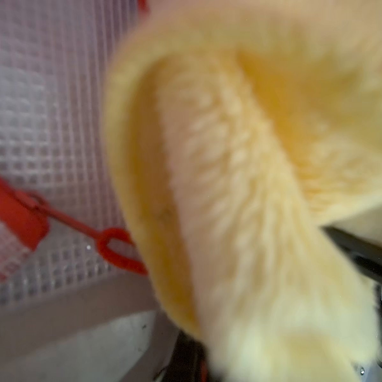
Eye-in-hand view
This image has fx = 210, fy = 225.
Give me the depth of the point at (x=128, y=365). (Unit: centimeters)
8.0
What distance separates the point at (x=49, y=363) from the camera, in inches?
2.5
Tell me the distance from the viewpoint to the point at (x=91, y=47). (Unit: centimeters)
6.3
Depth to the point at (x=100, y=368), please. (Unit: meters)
0.074
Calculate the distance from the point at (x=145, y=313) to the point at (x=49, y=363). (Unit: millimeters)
31
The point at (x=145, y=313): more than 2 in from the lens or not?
Yes.
